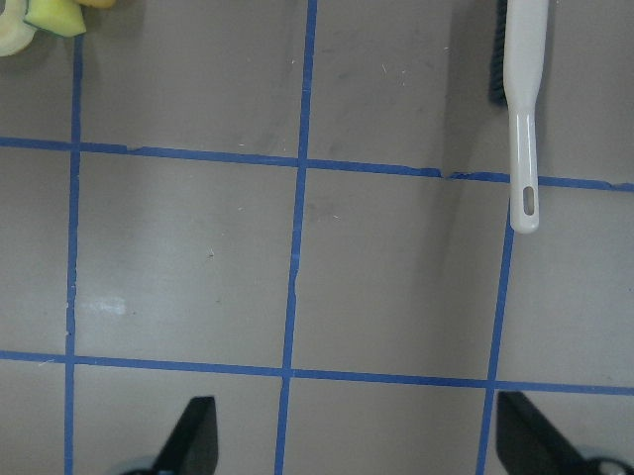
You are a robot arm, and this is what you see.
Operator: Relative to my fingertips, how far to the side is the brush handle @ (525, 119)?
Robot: 18.6 cm right
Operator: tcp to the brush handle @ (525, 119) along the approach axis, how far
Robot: 30.5 cm
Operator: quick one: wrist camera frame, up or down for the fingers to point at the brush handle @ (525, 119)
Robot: up
